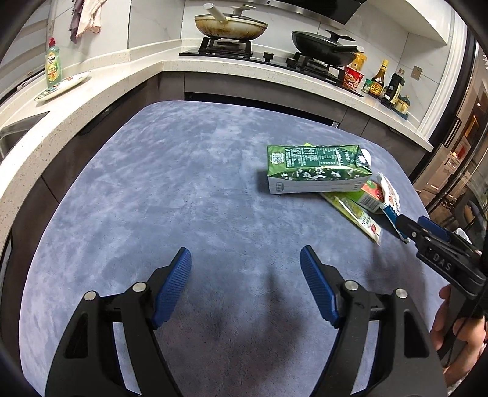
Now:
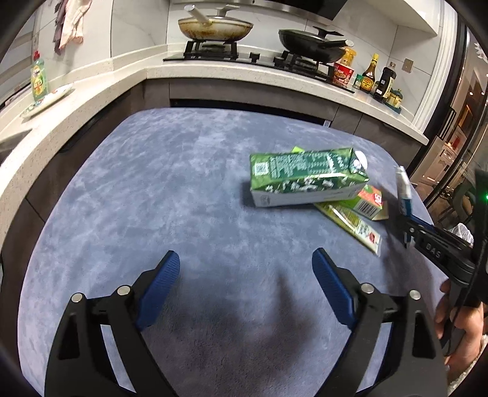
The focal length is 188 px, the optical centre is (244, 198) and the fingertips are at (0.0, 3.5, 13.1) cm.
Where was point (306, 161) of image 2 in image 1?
[318, 154]
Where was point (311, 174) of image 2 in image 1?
[322, 165]
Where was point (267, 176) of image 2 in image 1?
[282, 165]
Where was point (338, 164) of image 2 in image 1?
[345, 158]
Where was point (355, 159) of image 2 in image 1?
[360, 155]
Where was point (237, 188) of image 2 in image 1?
[253, 176]
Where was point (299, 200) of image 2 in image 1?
[309, 189]
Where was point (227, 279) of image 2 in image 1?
[242, 255]
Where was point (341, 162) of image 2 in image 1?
[348, 157]
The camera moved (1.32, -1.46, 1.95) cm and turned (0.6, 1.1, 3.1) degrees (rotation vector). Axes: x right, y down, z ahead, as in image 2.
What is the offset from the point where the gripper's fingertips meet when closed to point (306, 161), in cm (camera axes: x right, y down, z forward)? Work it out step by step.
Same point in image 1: (318, 154)
Lens distortion: small
Without the rotation = (318, 154) rotated by (-0.6, -1.1, -3.1) degrees = (311, 153)
Disparity in y = 153 - 161 = -8 px, too small to triangulate
Depth ≈ 17.3 cm
Right of the camera ≈ 6.1 cm
Down from the camera ≈ -3.6 cm
From the fingertips = (right, down, depth) - fingertips = (6.1, -3.6, 17.3) - (0.0, 3.5, 13.1) = (6.1, -7.1, 4.2) cm
Between the fingers? no
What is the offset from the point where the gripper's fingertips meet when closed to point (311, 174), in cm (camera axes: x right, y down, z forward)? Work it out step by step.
Same point in image 1: (322, 165)
Lens distortion: too large to triangulate
Depth ≈ 16.7 cm
Right of the camera ≈ 6.3 cm
Down from the camera ≈ -2.2 cm
From the fingertips = (right, down, depth) - fingertips = (6.3, -2.2, 16.7) - (0.0, 3.5, 13.1) = (6.3, -5.7, 3.6) cm
Between the fingers? no
